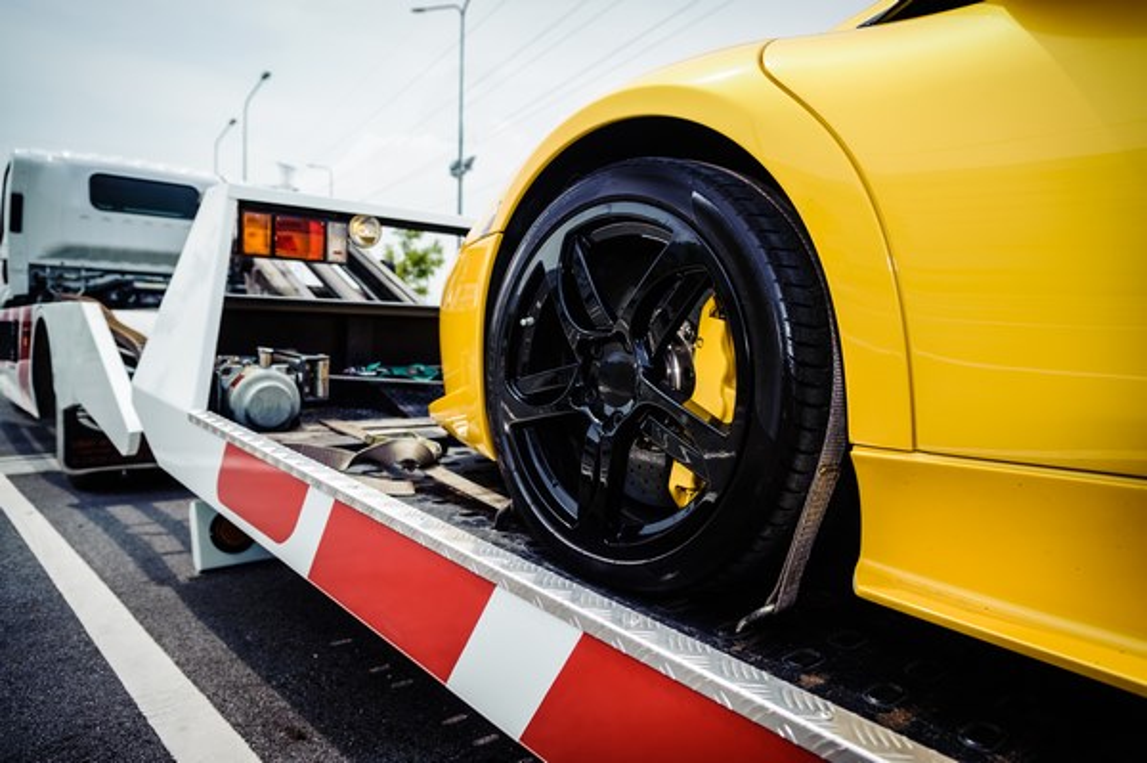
What is the longest measurement of the yellow brake caliper?
(A) 0.54 m (B) 0.17 m (C) 0.31 m

(C) 0.31 m

Give me the depth of the black tire.
(A) 1.34 m (B) 0.62 m

(A) 1.34 m

What's the distance from my viewpoint to the yellow brake caliper?
(A) 7.65 m (B) 1.36 m (C) 2.42 m (D) 4.30 m

(B) 1.36 m

